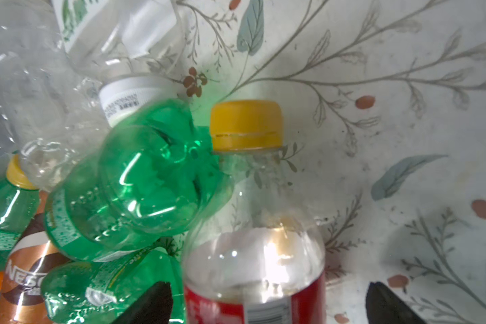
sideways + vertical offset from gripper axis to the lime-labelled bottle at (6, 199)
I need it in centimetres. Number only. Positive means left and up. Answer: [23.3, -3.1]
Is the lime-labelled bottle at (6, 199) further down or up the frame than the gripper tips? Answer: up
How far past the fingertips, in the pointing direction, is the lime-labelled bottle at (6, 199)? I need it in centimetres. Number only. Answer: 10.9
